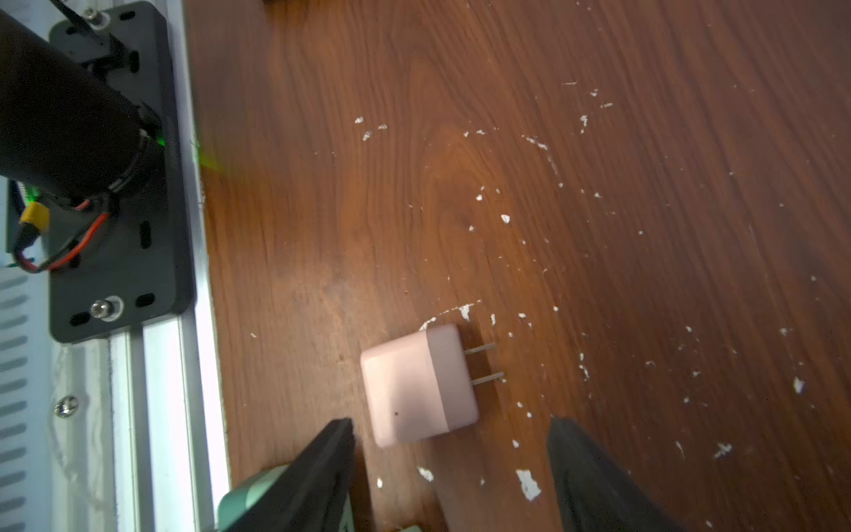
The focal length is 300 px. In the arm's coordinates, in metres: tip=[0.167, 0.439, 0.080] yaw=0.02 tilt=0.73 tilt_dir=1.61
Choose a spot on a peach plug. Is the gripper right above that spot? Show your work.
Peach plug: pixel (414, 384)
Spot straight below the gripper: (447, 418)
Error right in the image ~ -0.014 m
Error up in the image ~ 0.013 m
Image right, in the arm's axes = (cos(yaw), sin(yaw)) = (cos(0.02), sin(0.02)) = (1.000, 0.020)
Image up, in the arm's axes = (-sin(yaw), cos(yaw)) = (-0.020, 1.000)
Move = error right * image right + error up * image up = -0.014 * (1.000, 0.020) + 0.013 * (-0.020, 1.000) = (-0.014, 0.013) m
Goal = tip + move = (0.167, 0.439) + (-0.014, 0.013) = (0.153, 0.452) m
Length of the move = sqrt((-0.014)**2 + 0.013**2) = 0.019 m
Lined up (within 0.02 m)? 0.019 < 0.02, so yes
